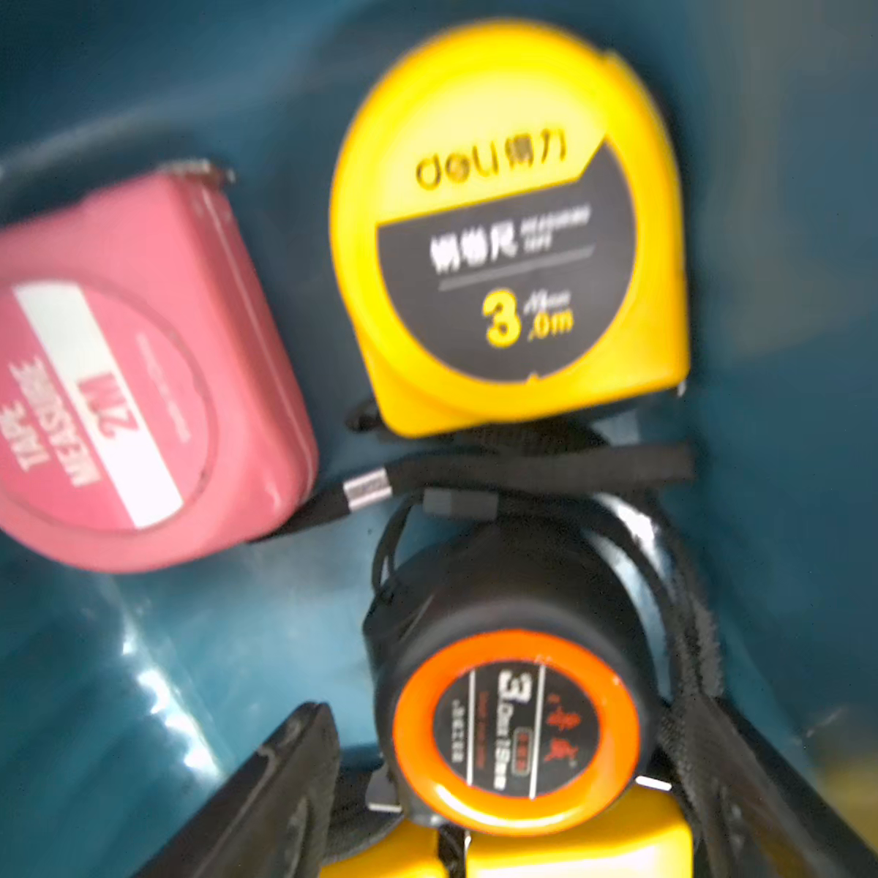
Should the hand be moved left or right to match up with the pink tape measure at pixel (107, 380)?
1: left
2: right

1: left

In the approach direction, what's the distance between the fingertips and the pink tape measure at pixel (107, 380)?

1.0 centimetres

